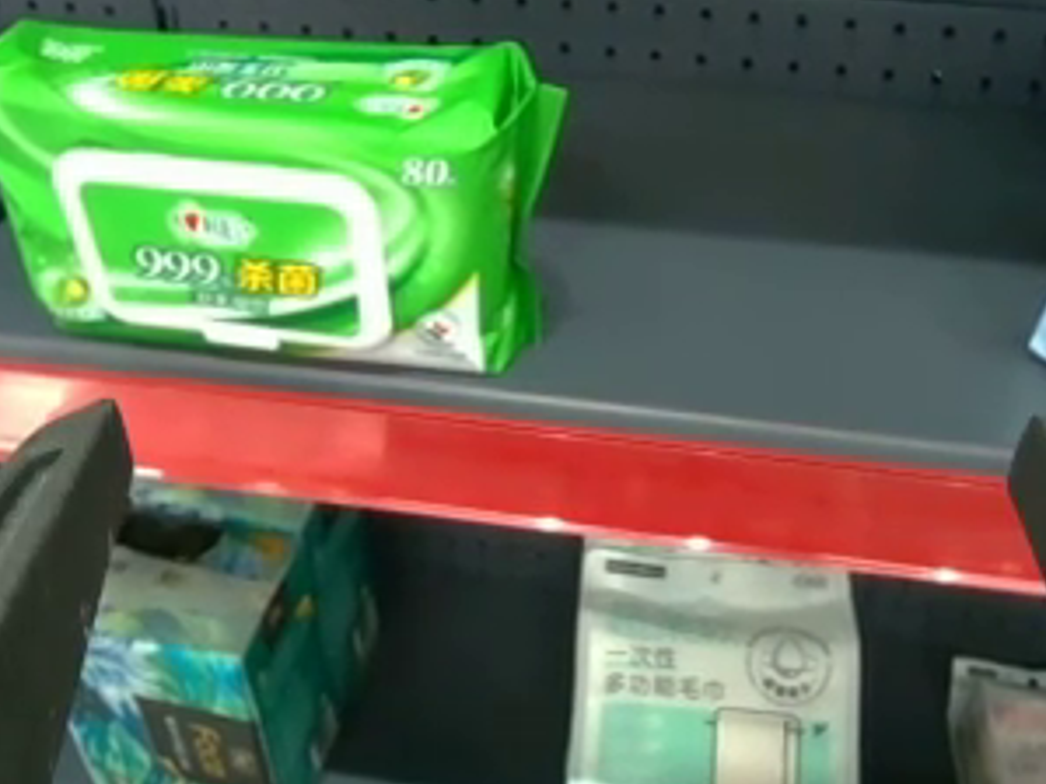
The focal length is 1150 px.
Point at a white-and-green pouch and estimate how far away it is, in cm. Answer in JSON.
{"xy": [708, 743], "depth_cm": 69.2}
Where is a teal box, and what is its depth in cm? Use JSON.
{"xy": [215, 666], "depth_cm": 61.5}
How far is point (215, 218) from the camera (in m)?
0.388
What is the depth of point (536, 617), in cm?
85.6
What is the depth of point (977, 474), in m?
0.391
